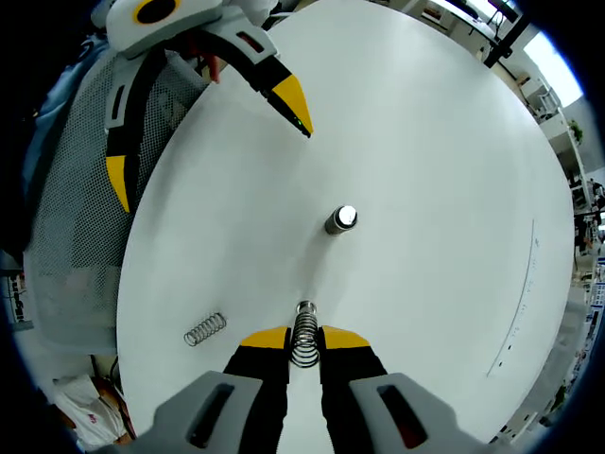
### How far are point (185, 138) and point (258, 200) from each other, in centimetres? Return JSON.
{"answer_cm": 12.4}

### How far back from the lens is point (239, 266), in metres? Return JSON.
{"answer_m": 0.171}

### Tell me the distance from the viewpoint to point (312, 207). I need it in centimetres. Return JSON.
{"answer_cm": 17.5}

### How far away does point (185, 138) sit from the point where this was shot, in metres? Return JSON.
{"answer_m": 0.179}

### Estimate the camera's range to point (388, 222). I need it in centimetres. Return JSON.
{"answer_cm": 17.5}

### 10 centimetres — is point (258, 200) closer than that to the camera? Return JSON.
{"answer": false}

